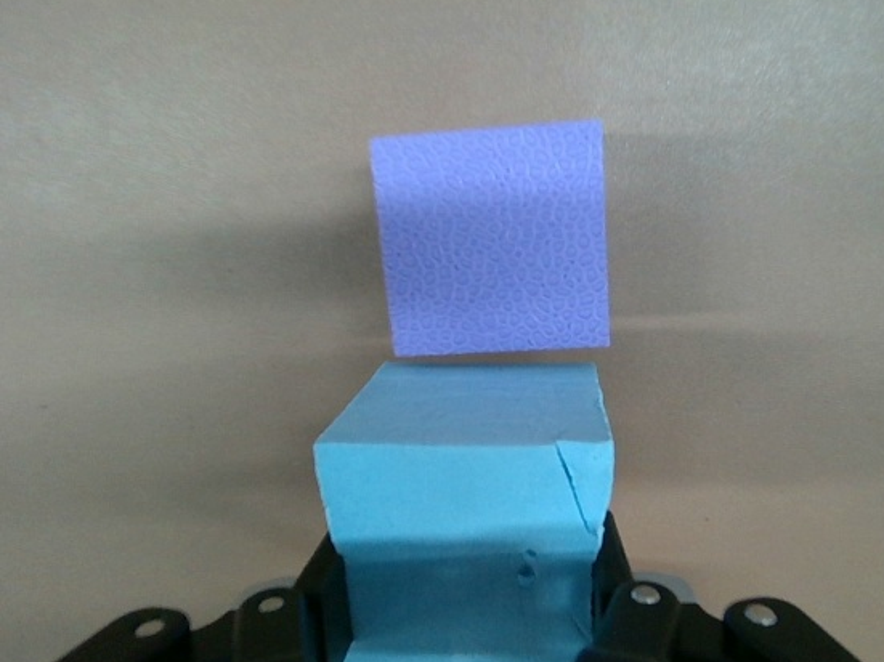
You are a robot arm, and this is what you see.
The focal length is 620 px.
1. Find the distance between the purple block seen at (490, 236) and the camera. (Unit: m) Leave out the unit.
0.16
2. Find the true width of the purple block seen at (490, 236). (Unit: m) Leave out the unit.
0.06
3. Guess how far the blue block seen at (467, 505) is from the lens. (Unit: m) Leave out the unit.
0.12
